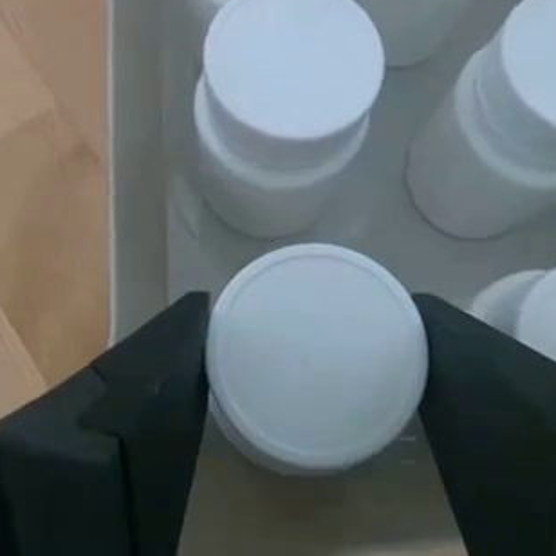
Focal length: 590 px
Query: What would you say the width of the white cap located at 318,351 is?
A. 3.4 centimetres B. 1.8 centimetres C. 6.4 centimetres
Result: A
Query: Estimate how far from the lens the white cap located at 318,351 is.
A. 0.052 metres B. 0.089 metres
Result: B
